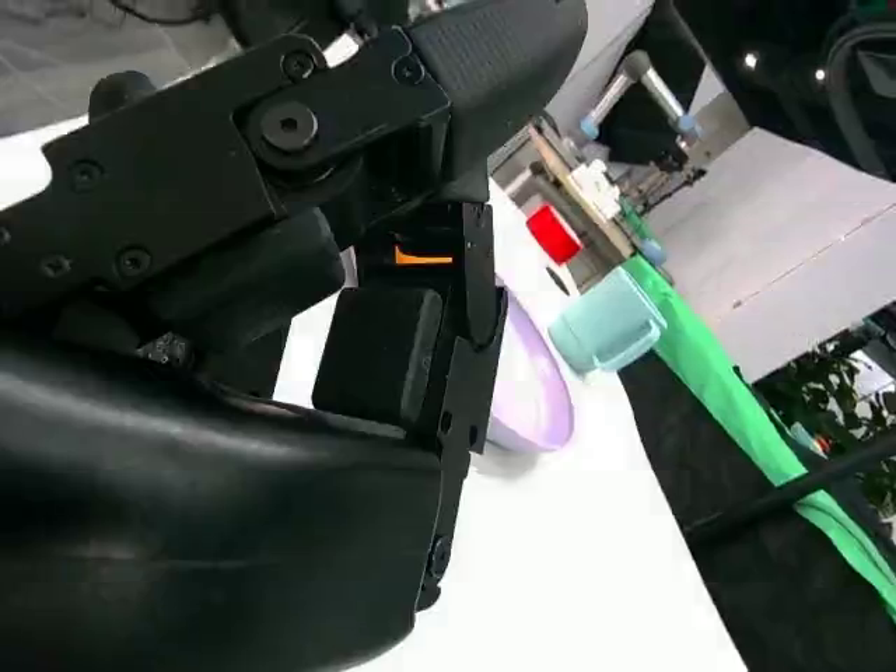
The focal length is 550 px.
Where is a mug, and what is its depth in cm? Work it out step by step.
Location: (609, 324)
Edges: (581, 296), (632, 361)
Apparent size = sqrt((632 - 581)**2 + (361 - 296)**2) = 83 px
Actual size ~ 8.4 cm
Distance = focal length * actual size / apparent size = 550 * 8.4 / 83 = 55.7 cm
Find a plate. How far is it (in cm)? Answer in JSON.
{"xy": [539, 398], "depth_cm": 37.0}
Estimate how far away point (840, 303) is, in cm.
270.0
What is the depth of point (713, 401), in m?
0.886
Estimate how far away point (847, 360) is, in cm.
441.5
